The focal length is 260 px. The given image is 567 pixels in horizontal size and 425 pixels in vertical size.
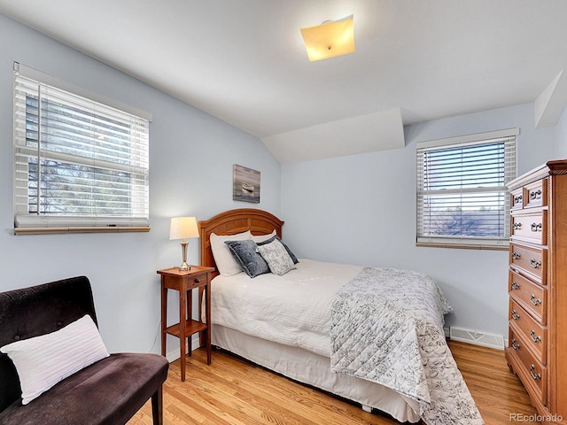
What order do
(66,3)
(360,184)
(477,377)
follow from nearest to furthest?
(66,3) → (477,377) → (360,184)

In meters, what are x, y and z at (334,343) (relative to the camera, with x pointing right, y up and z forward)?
(0.36, -0.93, 1.85)

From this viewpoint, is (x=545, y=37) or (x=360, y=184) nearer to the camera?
(x=545, y=37)

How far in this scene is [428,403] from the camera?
1.47 meters

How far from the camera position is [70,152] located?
1839mm

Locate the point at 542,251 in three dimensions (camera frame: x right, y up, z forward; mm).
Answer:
(1582, -235, 1609)

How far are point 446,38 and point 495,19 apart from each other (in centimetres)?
25

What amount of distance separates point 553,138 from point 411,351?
2.70 meters

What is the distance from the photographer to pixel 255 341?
2359mm

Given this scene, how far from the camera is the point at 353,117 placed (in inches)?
120

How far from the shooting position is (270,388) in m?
2.05

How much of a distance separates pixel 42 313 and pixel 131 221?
34.3 inches

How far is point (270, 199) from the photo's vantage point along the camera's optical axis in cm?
404

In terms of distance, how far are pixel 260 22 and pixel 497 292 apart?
3.33 m

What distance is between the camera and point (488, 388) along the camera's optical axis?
6.69 ft

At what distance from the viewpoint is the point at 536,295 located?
5.55ft

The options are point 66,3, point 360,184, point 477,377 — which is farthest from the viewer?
point 360,184

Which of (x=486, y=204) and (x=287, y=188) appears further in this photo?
(x=287, y=188)

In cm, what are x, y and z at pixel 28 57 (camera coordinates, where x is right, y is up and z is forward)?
(-159, 97, 165)

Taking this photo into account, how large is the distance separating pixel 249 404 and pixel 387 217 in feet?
8.34

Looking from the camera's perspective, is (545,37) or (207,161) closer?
(545,37)

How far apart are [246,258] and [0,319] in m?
1.75

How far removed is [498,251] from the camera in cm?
278
